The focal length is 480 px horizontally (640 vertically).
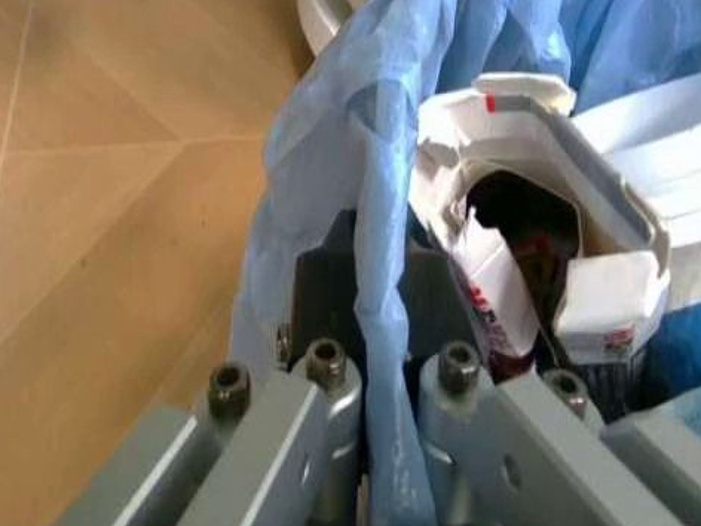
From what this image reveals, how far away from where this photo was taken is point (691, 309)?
14.1cm

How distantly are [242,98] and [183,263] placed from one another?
0.19 m

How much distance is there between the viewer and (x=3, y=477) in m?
0.39

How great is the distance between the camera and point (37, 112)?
53.8 cm

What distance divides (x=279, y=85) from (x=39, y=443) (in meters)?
0.40

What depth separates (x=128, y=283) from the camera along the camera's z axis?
474 mm

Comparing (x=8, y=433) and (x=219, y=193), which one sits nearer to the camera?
(x=8, y=433)

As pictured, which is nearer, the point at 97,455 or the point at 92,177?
the point at 97,455

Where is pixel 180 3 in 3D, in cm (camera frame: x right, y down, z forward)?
(-23.6, -26.9, 64.5)

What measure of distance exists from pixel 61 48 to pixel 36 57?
1.19 inches

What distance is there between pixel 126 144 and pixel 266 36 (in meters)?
0.22

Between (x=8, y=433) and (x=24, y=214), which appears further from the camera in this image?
(x=24, y=214)

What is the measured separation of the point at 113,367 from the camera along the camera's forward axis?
43.9cm

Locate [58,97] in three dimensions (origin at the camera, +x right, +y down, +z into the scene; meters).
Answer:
(-0.350, -0.149, 0.552)

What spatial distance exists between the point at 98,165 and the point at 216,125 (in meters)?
0.14

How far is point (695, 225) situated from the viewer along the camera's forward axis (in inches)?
5.55

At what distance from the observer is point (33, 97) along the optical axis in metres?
0.55

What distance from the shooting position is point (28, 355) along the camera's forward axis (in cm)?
43.1

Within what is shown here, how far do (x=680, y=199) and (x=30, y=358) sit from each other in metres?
0.49

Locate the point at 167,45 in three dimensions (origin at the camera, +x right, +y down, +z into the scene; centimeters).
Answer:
(-24.0, -21.4, 61.0)

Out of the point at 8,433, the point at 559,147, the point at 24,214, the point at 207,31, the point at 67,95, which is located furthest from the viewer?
the point at 207,31

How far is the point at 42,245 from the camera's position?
0.47 meters

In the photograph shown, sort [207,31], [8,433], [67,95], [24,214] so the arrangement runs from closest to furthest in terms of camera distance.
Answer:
[8,433] → [24,214] → [67,95] → [207,31]
